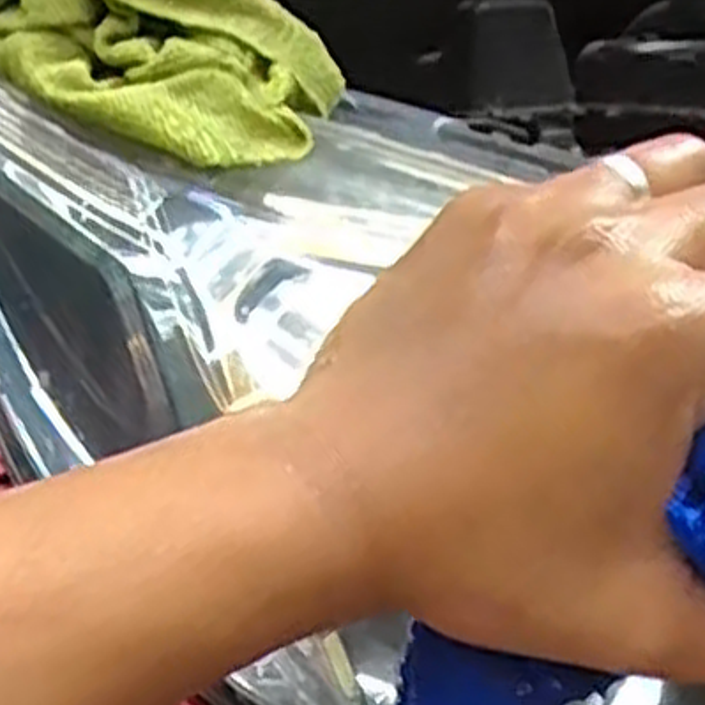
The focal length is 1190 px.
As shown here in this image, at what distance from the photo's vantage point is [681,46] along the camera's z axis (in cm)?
86.5

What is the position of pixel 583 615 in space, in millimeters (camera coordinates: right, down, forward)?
(49, 57, 257)

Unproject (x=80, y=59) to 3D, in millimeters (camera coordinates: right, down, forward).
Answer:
(-87, -94, 379)

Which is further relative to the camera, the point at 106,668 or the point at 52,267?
the point at 52,267

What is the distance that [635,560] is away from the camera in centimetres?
25.2

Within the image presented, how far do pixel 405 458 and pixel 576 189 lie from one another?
7.7 cm

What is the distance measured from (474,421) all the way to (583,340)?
0.094ft

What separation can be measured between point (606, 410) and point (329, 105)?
0.20 meters

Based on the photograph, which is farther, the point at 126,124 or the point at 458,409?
the point at 126,124

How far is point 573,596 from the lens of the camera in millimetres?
256

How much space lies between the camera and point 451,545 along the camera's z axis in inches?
10.13

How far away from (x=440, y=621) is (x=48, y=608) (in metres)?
0.09

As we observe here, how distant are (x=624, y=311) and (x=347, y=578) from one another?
8.1cm

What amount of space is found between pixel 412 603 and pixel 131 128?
0.562ft

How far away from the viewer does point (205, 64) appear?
37.4 centimetres

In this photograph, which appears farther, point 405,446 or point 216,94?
point 216,94

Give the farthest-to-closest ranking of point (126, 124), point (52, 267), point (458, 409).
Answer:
point (52, 267), point (126, 124), point (458, 409)

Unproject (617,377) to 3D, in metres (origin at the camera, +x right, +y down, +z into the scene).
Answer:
(0.053, 0.005, 0.242)

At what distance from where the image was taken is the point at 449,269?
0.939 ft

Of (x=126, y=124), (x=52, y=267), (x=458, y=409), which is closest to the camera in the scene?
(x=458, y=409)

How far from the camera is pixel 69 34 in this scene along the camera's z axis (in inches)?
15.07

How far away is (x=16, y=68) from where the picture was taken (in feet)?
1.23

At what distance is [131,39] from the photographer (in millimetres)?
385
